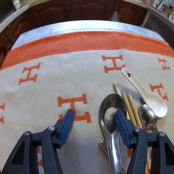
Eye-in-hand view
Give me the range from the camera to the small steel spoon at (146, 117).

0.116 m.

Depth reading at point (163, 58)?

0.194 m.

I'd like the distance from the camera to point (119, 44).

0.197 m.

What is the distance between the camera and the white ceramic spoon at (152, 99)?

0.128 m.

